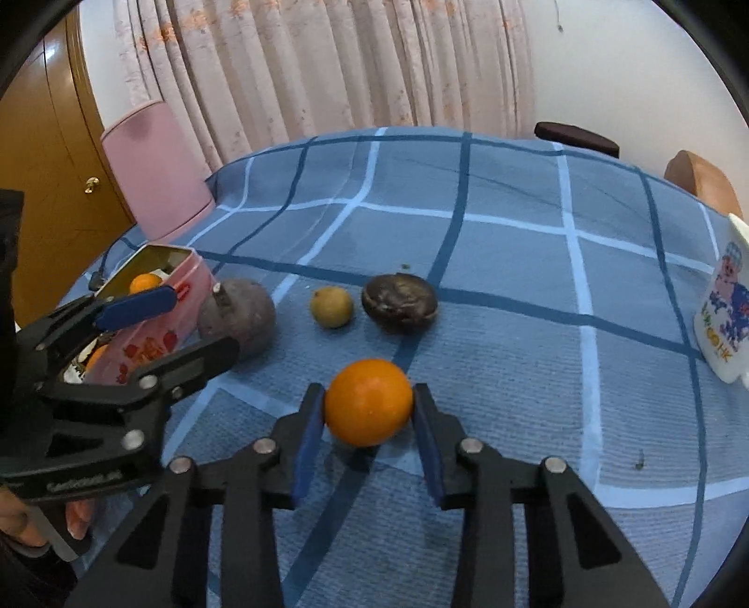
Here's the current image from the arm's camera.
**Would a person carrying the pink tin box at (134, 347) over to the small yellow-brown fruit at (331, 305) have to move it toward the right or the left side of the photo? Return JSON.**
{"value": "right"}

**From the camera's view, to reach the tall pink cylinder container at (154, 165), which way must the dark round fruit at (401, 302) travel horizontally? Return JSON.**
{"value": "left"}

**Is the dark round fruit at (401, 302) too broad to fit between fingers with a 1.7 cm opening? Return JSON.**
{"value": true}

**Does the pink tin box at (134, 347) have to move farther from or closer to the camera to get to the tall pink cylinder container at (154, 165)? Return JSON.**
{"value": "farther"}

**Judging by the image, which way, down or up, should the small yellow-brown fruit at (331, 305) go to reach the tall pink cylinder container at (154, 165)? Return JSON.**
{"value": "up"}

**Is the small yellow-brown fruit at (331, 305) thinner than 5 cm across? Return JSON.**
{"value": true}

